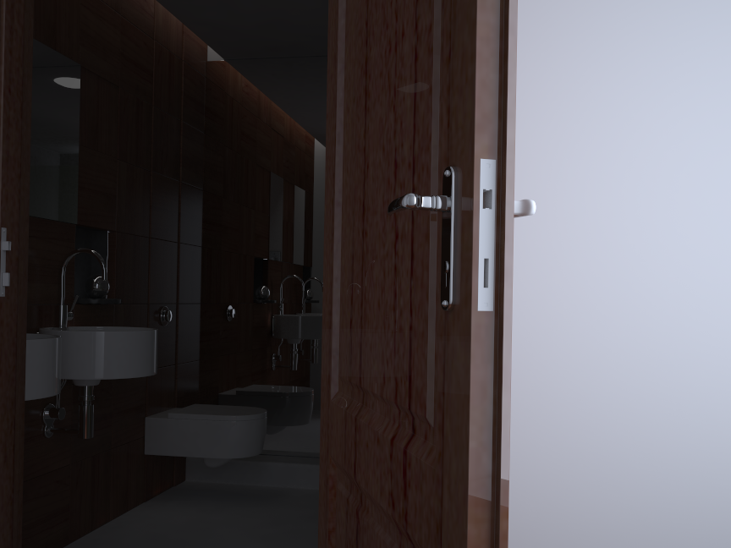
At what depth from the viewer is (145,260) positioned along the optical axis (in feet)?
11.7

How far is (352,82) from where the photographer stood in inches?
45.8

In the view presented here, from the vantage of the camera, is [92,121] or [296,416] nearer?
[92,121]

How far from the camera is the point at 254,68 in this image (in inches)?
165

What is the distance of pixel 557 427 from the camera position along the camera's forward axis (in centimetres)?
130

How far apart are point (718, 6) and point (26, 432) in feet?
8.24

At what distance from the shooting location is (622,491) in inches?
50.1

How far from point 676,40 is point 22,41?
1264 millimetres

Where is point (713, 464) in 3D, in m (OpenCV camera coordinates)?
(0.58, 0.32, 1.25)

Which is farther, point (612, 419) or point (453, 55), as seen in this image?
point (612, 419)

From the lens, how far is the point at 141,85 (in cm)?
352

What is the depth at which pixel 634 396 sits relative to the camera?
127cm

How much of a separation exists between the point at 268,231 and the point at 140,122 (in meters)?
0.94

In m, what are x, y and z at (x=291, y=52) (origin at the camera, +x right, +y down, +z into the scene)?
(-0.40, -1.20, 4.08)

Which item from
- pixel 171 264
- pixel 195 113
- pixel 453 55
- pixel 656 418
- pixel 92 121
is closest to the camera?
pixel 453 55

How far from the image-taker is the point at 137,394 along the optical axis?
11.5 feet

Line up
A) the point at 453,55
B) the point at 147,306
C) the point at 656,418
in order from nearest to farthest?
the point at 453,55 < the point at 656,418 < the point at 147,306

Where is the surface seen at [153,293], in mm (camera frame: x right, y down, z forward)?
(-1029, 93, 3645)

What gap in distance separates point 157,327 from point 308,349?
32.4 inches

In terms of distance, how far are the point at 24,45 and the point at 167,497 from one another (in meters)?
2.61

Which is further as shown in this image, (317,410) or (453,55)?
(317,410)

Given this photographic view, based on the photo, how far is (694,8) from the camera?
1282mm

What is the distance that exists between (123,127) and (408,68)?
2744 millimetres
